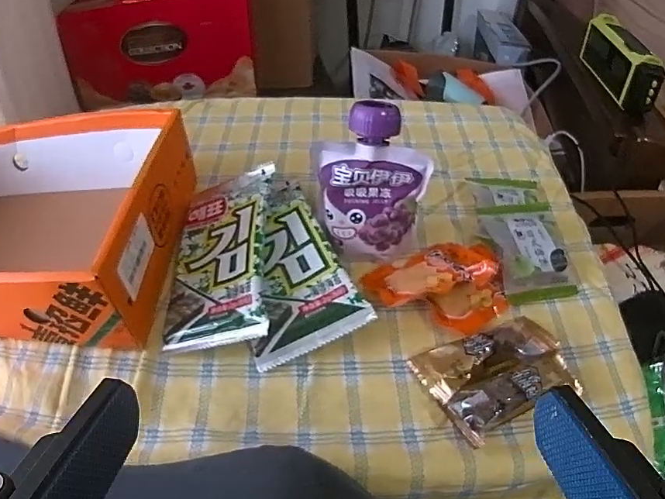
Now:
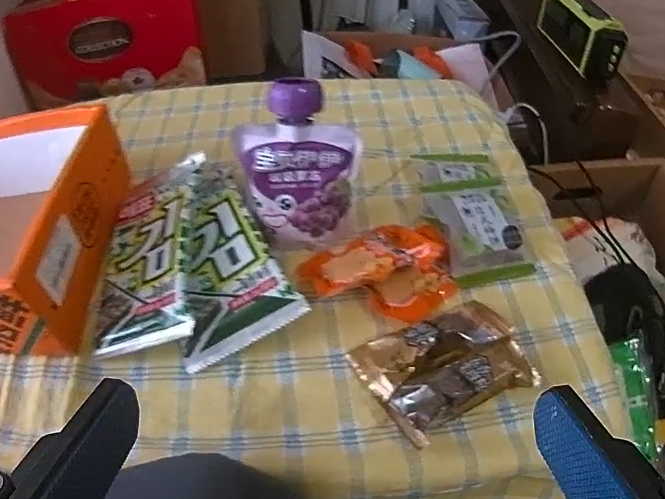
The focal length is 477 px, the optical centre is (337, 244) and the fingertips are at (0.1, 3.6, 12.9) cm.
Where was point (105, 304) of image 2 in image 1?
[175, 302]
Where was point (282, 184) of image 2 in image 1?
[355, 199]
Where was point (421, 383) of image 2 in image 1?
[477, 389]
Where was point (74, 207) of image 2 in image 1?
[151, 207]
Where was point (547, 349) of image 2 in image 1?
[587, 364]
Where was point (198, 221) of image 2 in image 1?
[269, 228]
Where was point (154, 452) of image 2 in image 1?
[226, 444]
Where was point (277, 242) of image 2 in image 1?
[343, 252]
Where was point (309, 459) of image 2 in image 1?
[373, 455]
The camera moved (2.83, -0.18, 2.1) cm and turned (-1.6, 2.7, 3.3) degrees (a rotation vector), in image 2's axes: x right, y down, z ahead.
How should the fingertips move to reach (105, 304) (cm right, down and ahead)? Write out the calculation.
Same point in image 1: (175, 302)
Lens distortion: too large to triangulate
Depth by eye ~ 27.6 cm
Right of the camera ~ -14.7 cm
Down from the camera ~ 3.8 cm
From the fingertips = (right, down, depth) - fingertips = (-14.7, 3.8, 27.6) - (0.1, 3.6, 12.9) = (-14.8, 0.2, 14.7) cm
Is that point where the fingertips would close? no
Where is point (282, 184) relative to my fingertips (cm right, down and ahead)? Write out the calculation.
Same point in image 1: (355, 199)
Lens distortion: small
Without the rotation = (355, 199) rotated by (1.6, -2.7, -3.3) degrees = (330, 185)
Disparity in x = 330 - 282 = 48 px
Pixels from centre = 330 - 337 = -7 px
Depth = (focal length * move right - pixels from centre * move ahead) / disparity = (477 * 2.83 - (-7) * 2.1) / 48 = (1349.91 - (-14.7)) / 48 = 1364.61 / 48 = 28.4 cm
Right of the camera = (x - centre x) * depth / focal length = (282 - 337) * 28.4 / 477 = -3.3 cm
Down from the camera = (y - centre y) * depth / focal length = (184 - 244) * 28.4 / 477 = -3.6 cm
From the fingertips = (right, down, depth) - fingertips = (-3.3, -3.6, 28.4) - (0.1, 3.6, 12.9) = (-3.4, -7.2, 15.5) cm
Is that point where the fingertips would close? no
